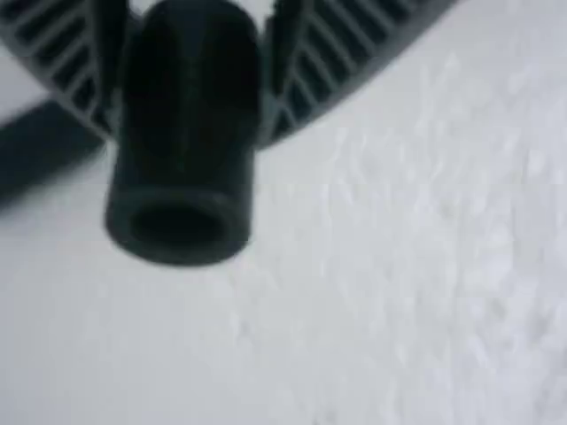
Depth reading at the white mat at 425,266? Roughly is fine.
232 millimeters.
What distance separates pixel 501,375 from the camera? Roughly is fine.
251 millimeters.
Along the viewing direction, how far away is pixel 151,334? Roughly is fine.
246 millimeters.
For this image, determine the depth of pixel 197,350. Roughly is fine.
249 millimeters.
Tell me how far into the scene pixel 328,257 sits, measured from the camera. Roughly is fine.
230 millimeters.
